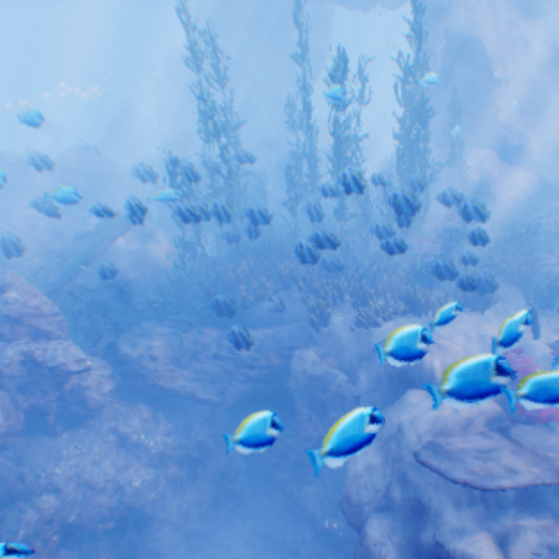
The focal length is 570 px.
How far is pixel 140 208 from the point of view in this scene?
11669 mm

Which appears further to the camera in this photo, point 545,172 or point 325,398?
point 545,172

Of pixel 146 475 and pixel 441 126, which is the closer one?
pixel 146 475

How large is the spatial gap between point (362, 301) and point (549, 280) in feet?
21.9

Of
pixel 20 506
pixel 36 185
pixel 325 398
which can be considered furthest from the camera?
pixel 36 185

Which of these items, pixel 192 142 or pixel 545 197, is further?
pixel 192 142

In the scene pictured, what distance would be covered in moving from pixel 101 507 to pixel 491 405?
925 cm

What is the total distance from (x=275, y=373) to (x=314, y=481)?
2881 millimetres

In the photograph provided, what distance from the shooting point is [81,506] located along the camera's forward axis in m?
13.3

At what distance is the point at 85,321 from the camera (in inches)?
683

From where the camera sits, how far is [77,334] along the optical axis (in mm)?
15218

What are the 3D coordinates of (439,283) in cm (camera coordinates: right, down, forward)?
(468, 19, 1618)

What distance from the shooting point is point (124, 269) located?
19.5 metres

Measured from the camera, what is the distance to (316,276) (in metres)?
17.4

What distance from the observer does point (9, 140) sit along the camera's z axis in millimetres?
72376

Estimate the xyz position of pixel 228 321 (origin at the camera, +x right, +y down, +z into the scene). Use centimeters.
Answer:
(-133, 129, 1642)

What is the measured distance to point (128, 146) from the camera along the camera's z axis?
138 ft

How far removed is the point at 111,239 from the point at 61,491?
7226 millimetres

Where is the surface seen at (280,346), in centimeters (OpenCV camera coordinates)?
(9, 180, 1473)

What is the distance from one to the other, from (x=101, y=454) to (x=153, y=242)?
8.48 metres

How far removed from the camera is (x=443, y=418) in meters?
10.6

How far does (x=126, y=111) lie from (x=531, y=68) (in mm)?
27171

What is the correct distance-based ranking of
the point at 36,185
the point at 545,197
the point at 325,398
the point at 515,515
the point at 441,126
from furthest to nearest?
the point at 36,185, the point at 441,126, the point at 545,197, the point at 325,398, the point at 515,515
